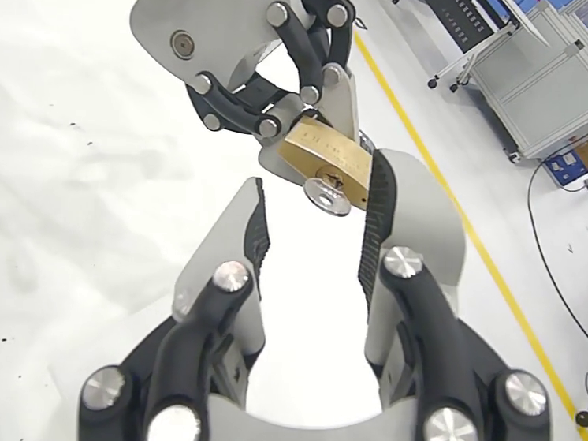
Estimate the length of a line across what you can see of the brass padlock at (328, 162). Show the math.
Physical size ≈ 2.1 cm
Edges: (320, 178), (344, 135)
Apparent size = sqrt((344 - 320)^2 + (178 - 135)^2) = 49 px
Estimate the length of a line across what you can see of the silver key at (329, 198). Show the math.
Physical size ≈ 2.2 cm
Edges: (305, 181), (348, 212)
Apparent size = sqrt((348 - 305)^2 + (212 - 181)^2) = 53 px
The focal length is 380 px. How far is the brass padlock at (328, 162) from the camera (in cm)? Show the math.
Distance from the camera = focal length * physical size / apparent size = 380 * 2.1 / 49 = 16.3 cm
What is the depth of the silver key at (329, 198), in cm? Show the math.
Distance from the camera = focal length * physical size / apparent size = 380 * 2.2 / 53 = 15.8 cm
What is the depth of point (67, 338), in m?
0.250
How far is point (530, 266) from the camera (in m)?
2.218
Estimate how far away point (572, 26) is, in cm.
268.4
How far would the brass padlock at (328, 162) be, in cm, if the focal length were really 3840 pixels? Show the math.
Distance from the camera = focal length * physical size / apparent size = 3840 * 2.1 / 49 = 164.6 cm
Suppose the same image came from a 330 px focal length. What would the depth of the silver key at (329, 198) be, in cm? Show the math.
Distance from the camera = focal length * physical size / apparent size = 330 * 2.2 / 53 = 13.7 cm
